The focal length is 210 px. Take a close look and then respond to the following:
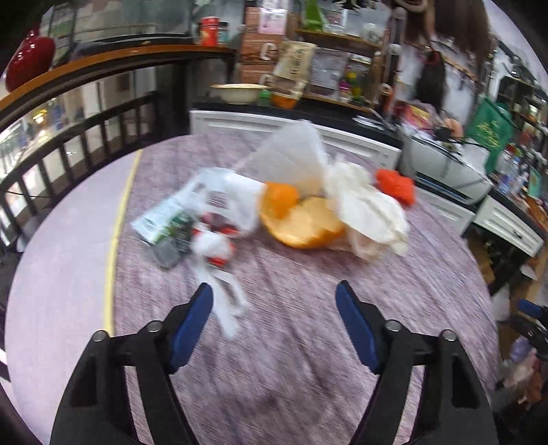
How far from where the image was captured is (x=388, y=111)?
752 millimetres

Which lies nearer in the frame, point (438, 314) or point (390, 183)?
point (438, 314)

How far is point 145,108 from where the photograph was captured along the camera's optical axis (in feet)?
3.268

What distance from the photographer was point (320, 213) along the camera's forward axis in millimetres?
223

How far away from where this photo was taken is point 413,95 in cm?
67.7

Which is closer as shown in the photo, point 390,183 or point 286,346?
point 286,346

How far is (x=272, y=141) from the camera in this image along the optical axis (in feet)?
0.765

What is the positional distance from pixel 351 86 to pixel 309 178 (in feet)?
2.570

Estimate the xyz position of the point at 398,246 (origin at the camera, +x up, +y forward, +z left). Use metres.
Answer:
(-0.017, 0.177, -0.119)

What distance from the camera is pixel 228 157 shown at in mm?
382

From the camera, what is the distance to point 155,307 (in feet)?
0.527

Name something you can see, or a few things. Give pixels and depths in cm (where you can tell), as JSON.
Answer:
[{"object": "purple tablecloth", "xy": [291, 342], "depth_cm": 15.5}, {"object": "orange foam net", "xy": [395, 186]}, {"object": "dark railing", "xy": [85, 136]}]

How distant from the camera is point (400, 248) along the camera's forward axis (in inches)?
6.97

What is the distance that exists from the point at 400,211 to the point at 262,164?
0.167 meters

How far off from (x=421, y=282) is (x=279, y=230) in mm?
186

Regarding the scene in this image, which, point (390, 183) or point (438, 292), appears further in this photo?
point (390, 183)

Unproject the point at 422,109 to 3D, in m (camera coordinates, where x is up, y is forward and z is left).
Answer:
(0.469, 0.570, -0.576)

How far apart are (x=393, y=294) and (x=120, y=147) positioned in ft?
4.659
